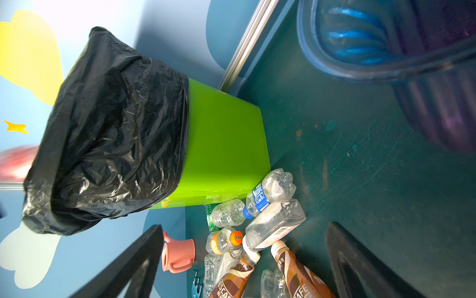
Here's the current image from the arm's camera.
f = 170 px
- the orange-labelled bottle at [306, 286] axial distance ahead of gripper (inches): 2.5
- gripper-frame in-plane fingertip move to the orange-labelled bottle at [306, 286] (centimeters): right by 10.0; down by 20.5
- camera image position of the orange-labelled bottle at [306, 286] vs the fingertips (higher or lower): lower
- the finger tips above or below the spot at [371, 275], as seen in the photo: above
